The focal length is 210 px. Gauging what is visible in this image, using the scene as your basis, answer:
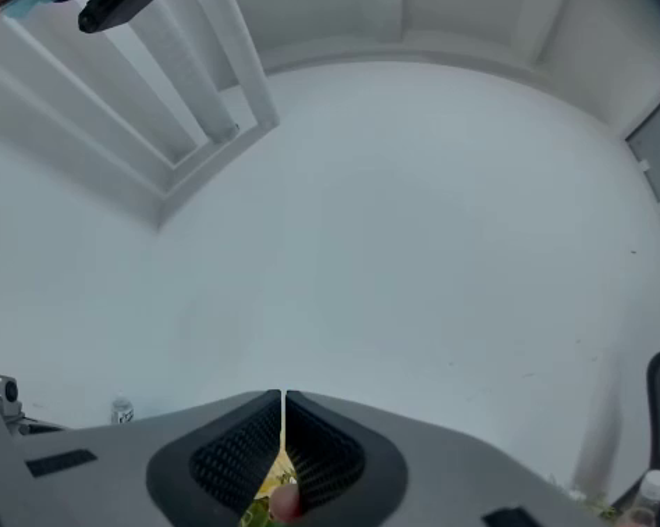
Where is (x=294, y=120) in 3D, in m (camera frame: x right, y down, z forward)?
(-0.126, -0.612, 0.811)

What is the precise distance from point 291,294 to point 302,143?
1.883 ft

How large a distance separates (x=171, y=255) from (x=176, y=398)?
1.718 feet

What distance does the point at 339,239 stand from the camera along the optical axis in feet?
2.04

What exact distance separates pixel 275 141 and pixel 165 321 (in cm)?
81.2

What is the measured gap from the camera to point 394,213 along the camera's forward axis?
0.64 metres

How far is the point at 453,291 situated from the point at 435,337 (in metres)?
0.14

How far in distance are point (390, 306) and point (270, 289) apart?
1.101 ft

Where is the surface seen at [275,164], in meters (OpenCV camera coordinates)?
(-0.191, -0.371, 0.736)

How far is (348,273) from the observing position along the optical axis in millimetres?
588

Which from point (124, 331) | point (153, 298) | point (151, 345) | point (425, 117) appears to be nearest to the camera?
point (124, 331)

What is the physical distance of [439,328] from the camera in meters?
0.53

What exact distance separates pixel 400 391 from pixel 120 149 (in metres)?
1.24

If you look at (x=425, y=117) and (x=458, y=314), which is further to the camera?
(x=425, y=117)

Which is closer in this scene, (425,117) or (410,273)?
(410,273)

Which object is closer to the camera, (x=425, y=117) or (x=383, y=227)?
(x=383, y=227)

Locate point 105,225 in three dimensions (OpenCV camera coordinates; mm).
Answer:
(-725, -155, 455)

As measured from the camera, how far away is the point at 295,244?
2.056ft

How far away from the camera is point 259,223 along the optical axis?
660 millimetres

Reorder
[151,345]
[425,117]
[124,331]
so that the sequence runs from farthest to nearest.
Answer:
[425,117]
[151,345]
[124,331]

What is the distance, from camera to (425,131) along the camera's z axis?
2.447 feet

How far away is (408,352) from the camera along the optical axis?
1.686 feet

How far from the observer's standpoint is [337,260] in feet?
1.97
